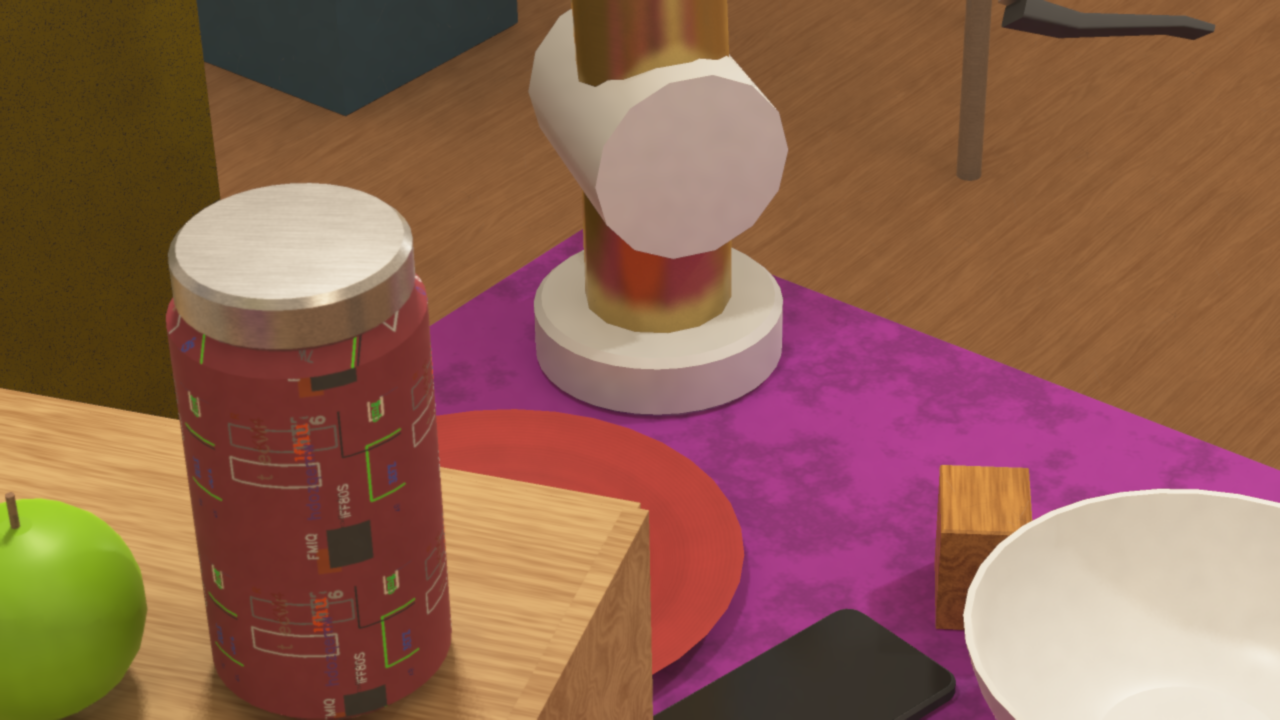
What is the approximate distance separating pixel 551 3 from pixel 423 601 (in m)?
2.666

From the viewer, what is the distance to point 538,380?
1.332 meters

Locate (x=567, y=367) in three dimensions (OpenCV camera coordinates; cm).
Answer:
(-3.6, 0.4, 130.6)

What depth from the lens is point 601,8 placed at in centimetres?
121.2

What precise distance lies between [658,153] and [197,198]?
1.876ft

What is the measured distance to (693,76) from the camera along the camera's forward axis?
3.978ft

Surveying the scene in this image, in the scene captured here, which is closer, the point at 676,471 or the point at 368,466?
the point at 368,466

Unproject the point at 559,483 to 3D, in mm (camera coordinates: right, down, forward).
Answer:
(-39, 59, 1247)

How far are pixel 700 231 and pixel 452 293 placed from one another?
147.7cm

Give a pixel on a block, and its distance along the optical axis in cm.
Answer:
(973,529), 112.8 cm

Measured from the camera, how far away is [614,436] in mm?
1264

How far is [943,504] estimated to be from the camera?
3.751 ft

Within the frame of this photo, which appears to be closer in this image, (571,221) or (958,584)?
(958,584)

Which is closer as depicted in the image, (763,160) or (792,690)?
(792,690)

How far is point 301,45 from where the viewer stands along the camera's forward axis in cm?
303.9

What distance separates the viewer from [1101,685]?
1.115 metres

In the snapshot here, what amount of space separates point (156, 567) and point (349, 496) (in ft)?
0.411

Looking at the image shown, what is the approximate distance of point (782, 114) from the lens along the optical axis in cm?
303.8
